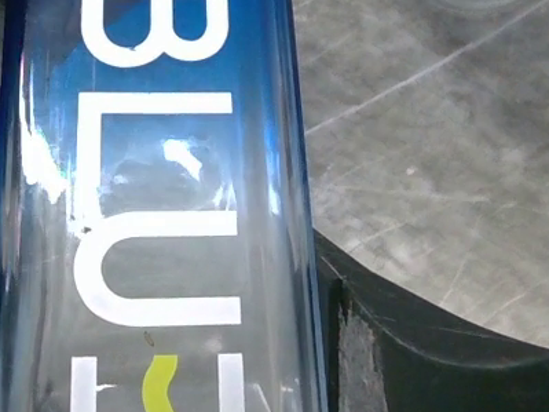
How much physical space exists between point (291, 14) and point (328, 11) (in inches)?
10.63

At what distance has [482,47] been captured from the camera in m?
0.37

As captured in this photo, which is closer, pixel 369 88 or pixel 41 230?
pixel 41 230

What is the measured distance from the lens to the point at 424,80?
0.38m

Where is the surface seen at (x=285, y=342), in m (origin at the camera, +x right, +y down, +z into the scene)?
(0.001, 0.023, 0.106)

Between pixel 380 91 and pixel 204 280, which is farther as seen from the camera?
pixel 380 91

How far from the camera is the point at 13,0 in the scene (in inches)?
4.37

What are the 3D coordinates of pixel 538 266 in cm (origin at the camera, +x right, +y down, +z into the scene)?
(15.1, 3.4, 37.4)

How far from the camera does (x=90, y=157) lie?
10.6 cm

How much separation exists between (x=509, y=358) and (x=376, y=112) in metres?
0.32

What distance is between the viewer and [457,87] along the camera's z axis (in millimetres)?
374

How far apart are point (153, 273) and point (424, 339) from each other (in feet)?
0.15

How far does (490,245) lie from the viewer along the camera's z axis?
1.233ft

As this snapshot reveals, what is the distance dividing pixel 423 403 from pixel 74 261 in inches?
2.45

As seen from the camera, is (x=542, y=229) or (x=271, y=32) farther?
(x=542, y=229)

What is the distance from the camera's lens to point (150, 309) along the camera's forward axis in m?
0.10

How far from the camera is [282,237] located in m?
0.11

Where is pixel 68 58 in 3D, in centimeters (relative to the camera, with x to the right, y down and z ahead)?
(-4.0, -2.8, 10.9)

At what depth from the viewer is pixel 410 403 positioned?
2.69 inches

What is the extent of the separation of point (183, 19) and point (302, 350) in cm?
6.6

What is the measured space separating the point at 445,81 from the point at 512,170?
0.212 feet
